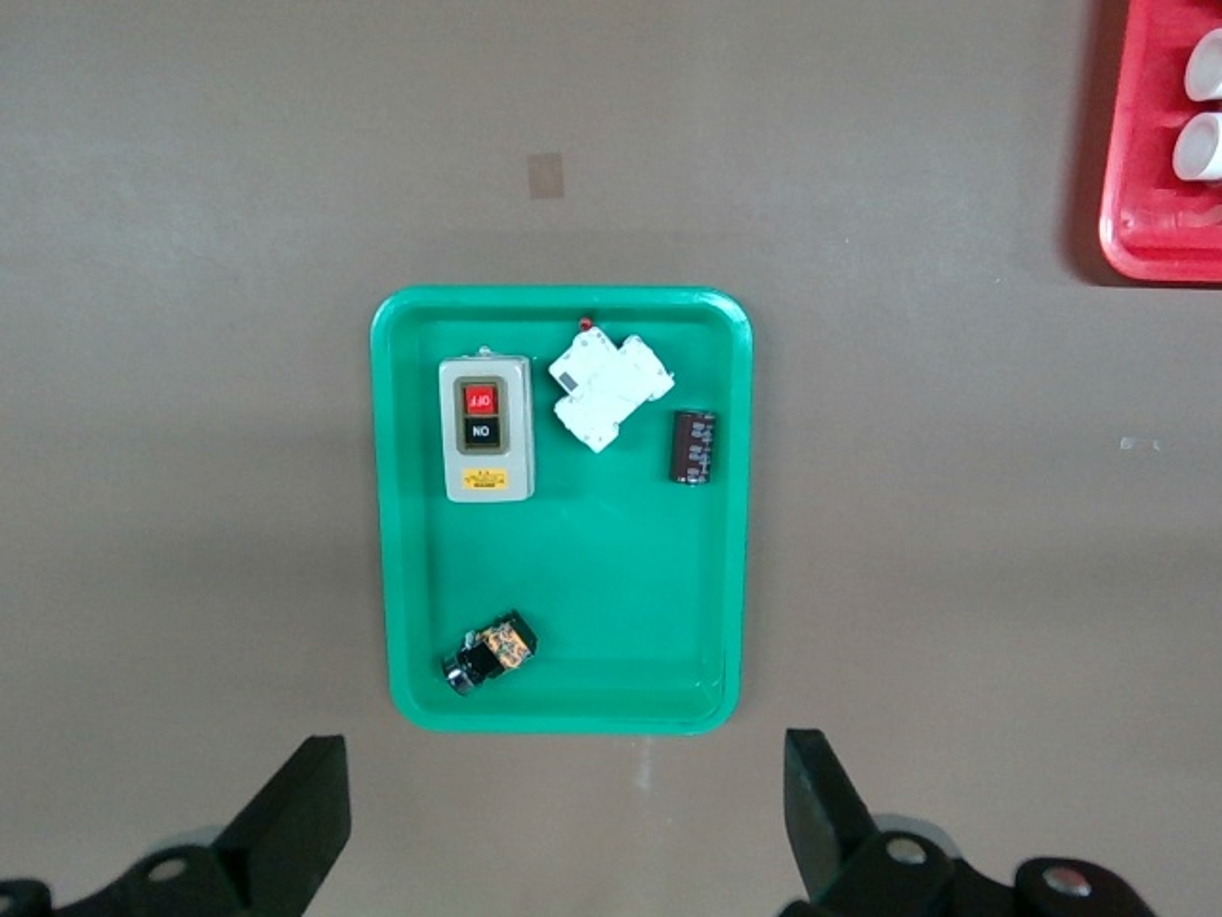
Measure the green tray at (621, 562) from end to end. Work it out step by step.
Actual size ≈ 32.9 cm
Endpoints: (561, 287), (561, 730)
Size in pixels = 730 - 287 = 443 px
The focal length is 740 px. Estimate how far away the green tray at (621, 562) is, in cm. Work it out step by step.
Depth = focal length · actual size / size in pixels = 740 · 32.9 / 443 = 55.0 cm
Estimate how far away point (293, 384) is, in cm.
54.2
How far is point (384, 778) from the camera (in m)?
0.60
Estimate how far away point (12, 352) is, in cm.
54.0
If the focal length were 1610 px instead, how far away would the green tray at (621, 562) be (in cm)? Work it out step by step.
Depth = focal length · actual size / size in pixels = 1610 · 32.9 / 443 = 119.6 cm
